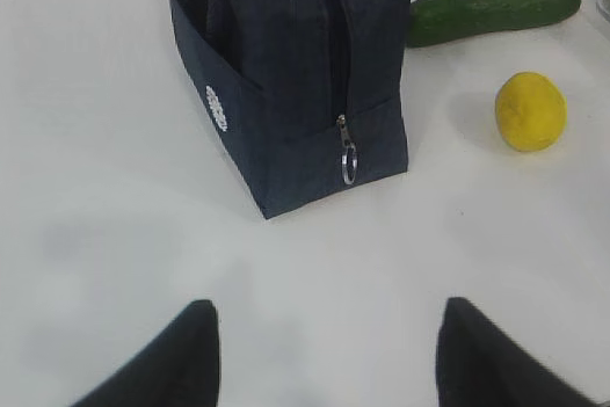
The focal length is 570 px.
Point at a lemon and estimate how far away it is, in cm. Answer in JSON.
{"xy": [531, 110], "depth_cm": 42.6}
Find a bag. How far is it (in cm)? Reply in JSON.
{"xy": [283, 58], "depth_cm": 30.5}
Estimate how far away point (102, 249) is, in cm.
39.4
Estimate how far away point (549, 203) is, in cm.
41.4
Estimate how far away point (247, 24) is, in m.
0.292
